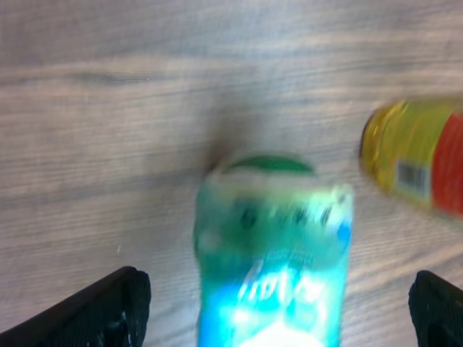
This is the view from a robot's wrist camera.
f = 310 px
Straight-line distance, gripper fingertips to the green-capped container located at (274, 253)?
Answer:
10 mm
